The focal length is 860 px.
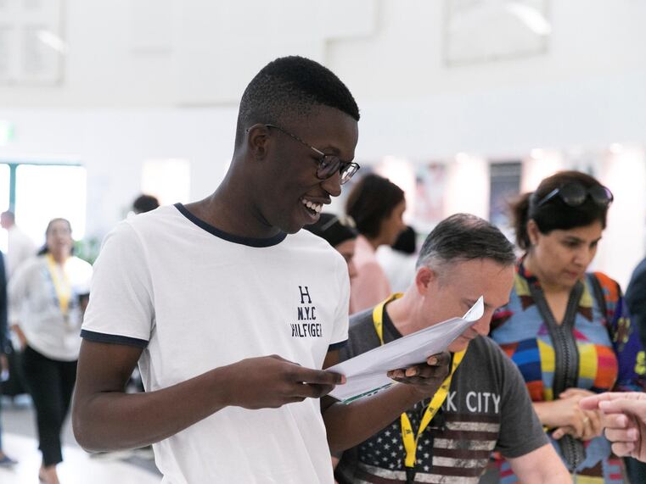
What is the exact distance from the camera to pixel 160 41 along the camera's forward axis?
14.8m

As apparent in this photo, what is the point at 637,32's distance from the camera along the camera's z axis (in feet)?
30.7

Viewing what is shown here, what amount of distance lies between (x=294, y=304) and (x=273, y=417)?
0.76 feet

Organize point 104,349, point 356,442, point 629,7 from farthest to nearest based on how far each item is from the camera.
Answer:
1. point 629,7
2. point 356,442
3. point 104,349

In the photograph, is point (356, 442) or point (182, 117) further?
point (182, 117)

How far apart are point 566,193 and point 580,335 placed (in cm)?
49

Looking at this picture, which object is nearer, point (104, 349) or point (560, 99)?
point (104, 349)

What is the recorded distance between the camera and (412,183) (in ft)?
38.2

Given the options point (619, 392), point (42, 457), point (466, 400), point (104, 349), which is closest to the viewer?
point (104, 349)

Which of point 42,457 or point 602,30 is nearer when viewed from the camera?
point 42,457

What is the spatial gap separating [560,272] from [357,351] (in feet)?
3.12

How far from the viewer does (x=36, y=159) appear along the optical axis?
1523 cm

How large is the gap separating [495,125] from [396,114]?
1.82 metres

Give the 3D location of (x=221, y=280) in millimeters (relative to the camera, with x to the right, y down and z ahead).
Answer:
(-197, 76, 1657)

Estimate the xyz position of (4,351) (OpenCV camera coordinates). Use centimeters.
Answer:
(-243, 83, 653)

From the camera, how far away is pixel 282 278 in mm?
1744

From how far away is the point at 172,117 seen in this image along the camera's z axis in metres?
14.2

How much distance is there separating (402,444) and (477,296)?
17.6 inches

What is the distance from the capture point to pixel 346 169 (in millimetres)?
1688

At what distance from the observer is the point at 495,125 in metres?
10.5

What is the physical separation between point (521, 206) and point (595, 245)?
12.6 inches

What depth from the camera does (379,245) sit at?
16.4 feet

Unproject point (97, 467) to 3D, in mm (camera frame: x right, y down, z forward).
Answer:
(-1849, 1849, 7009)
